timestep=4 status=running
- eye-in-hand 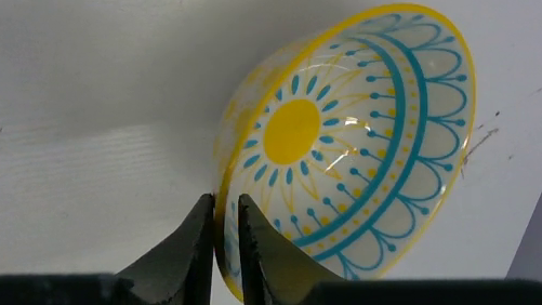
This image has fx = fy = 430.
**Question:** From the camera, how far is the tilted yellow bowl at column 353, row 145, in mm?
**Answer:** Around 204 millimetres.

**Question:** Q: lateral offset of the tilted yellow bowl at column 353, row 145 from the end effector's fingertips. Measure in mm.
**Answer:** Approximately 60 millimetres right.

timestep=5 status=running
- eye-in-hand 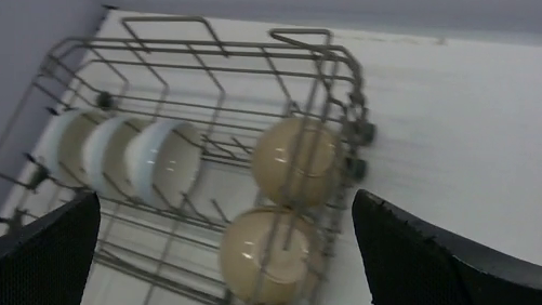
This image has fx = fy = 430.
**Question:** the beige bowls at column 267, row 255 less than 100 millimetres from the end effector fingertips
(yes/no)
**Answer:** No

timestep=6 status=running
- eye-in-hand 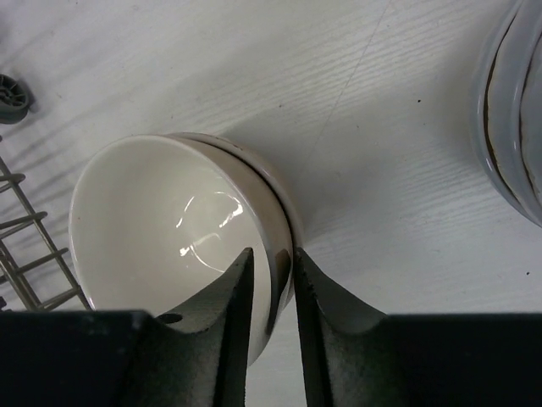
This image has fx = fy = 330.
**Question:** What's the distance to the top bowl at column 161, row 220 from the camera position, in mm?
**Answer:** 206 millimetres from the camera.

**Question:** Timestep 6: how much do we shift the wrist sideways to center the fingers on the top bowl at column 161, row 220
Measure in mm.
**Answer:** My estimate is 71 millimetres left.

